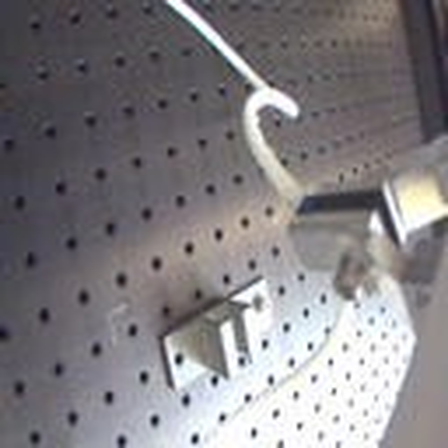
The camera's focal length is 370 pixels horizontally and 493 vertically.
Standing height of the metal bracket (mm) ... 29
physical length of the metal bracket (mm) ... 84
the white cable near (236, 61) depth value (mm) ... 257
